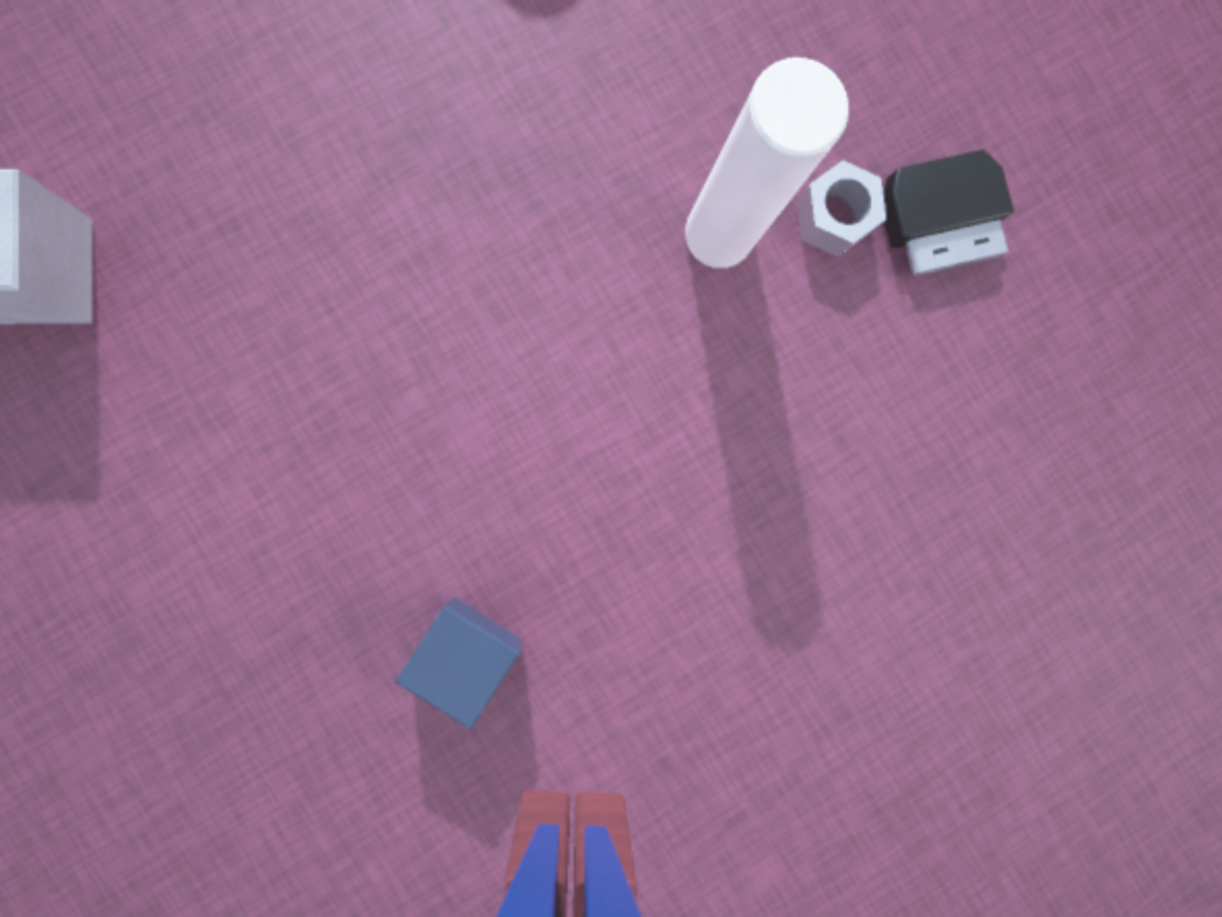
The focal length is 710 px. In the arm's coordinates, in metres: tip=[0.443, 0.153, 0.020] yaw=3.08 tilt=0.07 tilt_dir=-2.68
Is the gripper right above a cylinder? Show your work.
Cylinder: at (766, 157)
Going straight down, the gripper lands at: (561, 723)
Offset right in the picture: about 0.034 m
Offset up in the picture: about 0.124 m
Picture right, in the arm's axes = (cos(yaw), sin(yaw)) = (cos(3.08), sin(3.08)) = (-0.998, 0.062)
Picture up, in the arm's axes = (-sin(yaw), cos(yaw)) = (-0.062, -0.998)
Move = offset right * picture right + offset up * picture up = 0.034 * (-0.998, 0.062) + 0.124 * (-0.062, -0.998) = (-0.042, -0.122) m
New position = tip + move = (0.443, 0.153) + (-0.042, -0.122) = (0.401, 0.031) m
Distance to move = sqrt((-0.042)^2 + (-0.122)^2) = 0.129 m
Lined up (within 0.02 m)? 0.129 >= 0.02, so no
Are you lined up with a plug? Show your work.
Plug: at (948, 211)
Going straight down, the gripper lands at: (561, 723)
Offset right in the picture: about 0.100 m
Offset up in the picture: about 0.138 m
Picture right, in the arm's axes = (cos(yaw), sin(yaw)) = (cos(3.08), sin(3.08)) = (-0.998, 0.062)
Picture up, in the arm's axes = (-sin(yaw), cos(yaw)) = (-0.062, -0.998)
Move = offset right * picture right + offset up * picture up = 0.100 * (-0.998, 0.062) + 0.138 * (-0.062, -0.998) = (-0.108, -0.132) m
New position = tip + move = (0.443, 0.153) + (-0.108, -0.132) = (0.335, 0.021) m
Distance to move = sqrt((-0.108)^2 + (-0.132)^2) = 0.171 m
Lined up (within 0.02 m)? 0.171 >= 0.02, so no
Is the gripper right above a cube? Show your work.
Cube: at (461, 661)
Going straight down, the gripper lands at: (561, 723)
Offset right in the picture: about -0.025 m
Offset up in the picture: about 0.019 m
Picture right, in the arm's axes = (cos(yaw), sin(yaw)) = (cos(3.08), sin(3.08)) = (-0.998, 0.062)
Picture up, in the arm's axes = (-sin(yaw), cos(yaw)) = (-0.062, -0.998)
Move = offset right * picture right + offset up * picture up = -0.025 * (-0.998, 0.062) + 0.019 * (-0.062, -0.998) = (0.024, -0.021) m
New position = tip + move = (0.443, 0.153) + (0.024, -0.021) = (0.467, 0.132) m
Distance to move = sqrt(0.024^2 + (-0.021)^2) = 0.032 m
Lined up (within 0.02 m)? 0.032 >= 0.02, so no
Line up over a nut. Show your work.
Nut: at (855, 195)
Going straight down, the gripper lands at: (561, 723)
Offset right in the picture: about 0.076 m
Offset up in the picture: about 0.144 m
Picture right, in the arm's axes = (cos(yaw), sin(yaw)) = (cos(3.08), sin(3.08)) = (-0.998, 0.062)
Picture up, in the arm's axes = (-sin(yaw), cos(yaw)) = (-0.062, -0.998)
Move = offset right * picture right + offset up * picture up = 0.076 * (-0.998, 0.062) + 0.144 * (-0.062, -0.998) = (-0.085, -0.139) m
New position = tip + move = (0.443, 0.153) + (-0.085, -0.139) = (0.358, 0.014) m
Distance to move = sqrt((-0.085)^2 + (-0.139)^2) = 0.163 m
Already lined up (within 0.02 m)? 0.163 >= 0.02, so no
